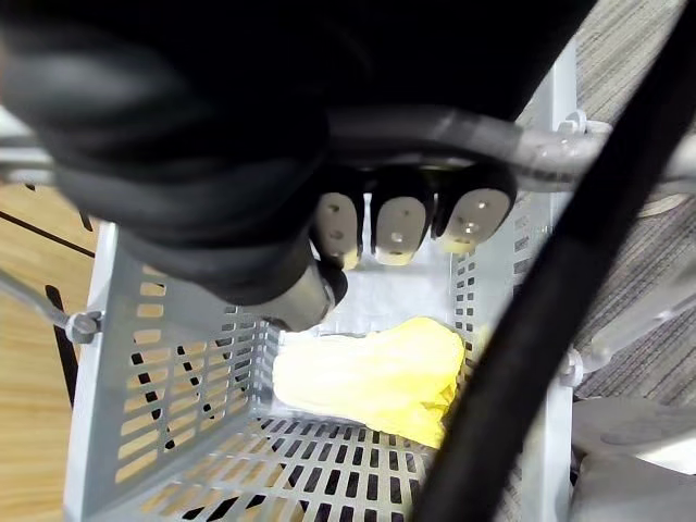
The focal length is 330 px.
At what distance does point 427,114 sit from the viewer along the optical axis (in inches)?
2.57

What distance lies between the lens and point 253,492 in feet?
0.79

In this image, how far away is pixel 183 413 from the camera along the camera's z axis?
265 millimetres

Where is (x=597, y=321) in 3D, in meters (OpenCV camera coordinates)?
(0.448, 0.083, 0.570)

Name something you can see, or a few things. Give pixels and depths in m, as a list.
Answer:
- basket handle (435, 128): 0.066 m

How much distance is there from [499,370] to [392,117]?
0.05 meters

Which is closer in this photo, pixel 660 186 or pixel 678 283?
pixel 660 186

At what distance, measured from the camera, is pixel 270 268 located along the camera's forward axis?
69 mm

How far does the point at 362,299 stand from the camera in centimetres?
38.9

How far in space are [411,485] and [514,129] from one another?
0.27 m

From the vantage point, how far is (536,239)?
0.15 m

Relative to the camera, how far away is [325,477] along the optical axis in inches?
10.31

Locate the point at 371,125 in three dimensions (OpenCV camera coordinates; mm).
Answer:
(6, -29, 65)

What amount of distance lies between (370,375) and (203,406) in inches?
6.12

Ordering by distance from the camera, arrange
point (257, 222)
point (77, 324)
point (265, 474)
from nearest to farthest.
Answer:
point (257, 222)
point (77, 324)
point (265, 474)

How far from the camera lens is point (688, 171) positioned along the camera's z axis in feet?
0.22

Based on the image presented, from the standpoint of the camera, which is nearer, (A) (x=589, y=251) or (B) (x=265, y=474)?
(A) (x=589, y=251)

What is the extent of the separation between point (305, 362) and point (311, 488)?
0.12 metres
